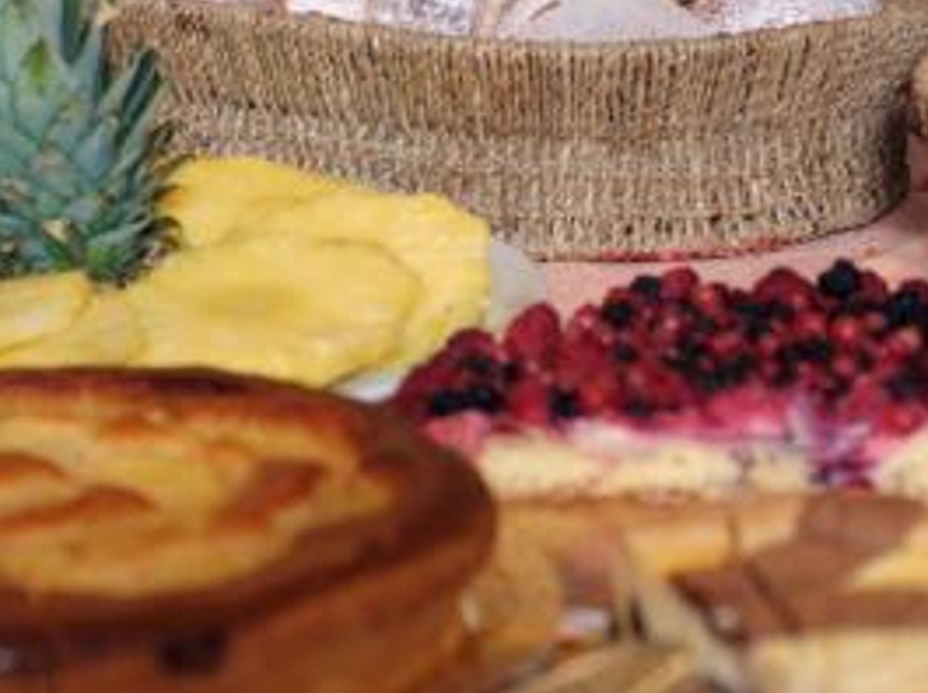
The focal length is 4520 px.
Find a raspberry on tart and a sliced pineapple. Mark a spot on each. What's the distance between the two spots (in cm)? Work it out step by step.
Raspberry on tart: at (838, 397), depth ≈ 137.2 cm
Sliced pineapple: at (274, 309), depth ≈ 147.3 cm
Offset across the image ≈ 18.1 cm
Depth offset = 147.3 − 137.2 = 10.1 cm
Total distance = √(offset across the image² + depth offset²) = √(18.1² + 10.1²) = 20.7 cm
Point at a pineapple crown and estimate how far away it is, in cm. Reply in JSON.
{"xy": [22, 89], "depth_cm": 150.6}
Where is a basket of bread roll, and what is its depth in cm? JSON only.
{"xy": [548, 54], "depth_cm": 159.0}
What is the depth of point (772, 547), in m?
1.264
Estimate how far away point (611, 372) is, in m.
1.384
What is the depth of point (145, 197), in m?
1.539
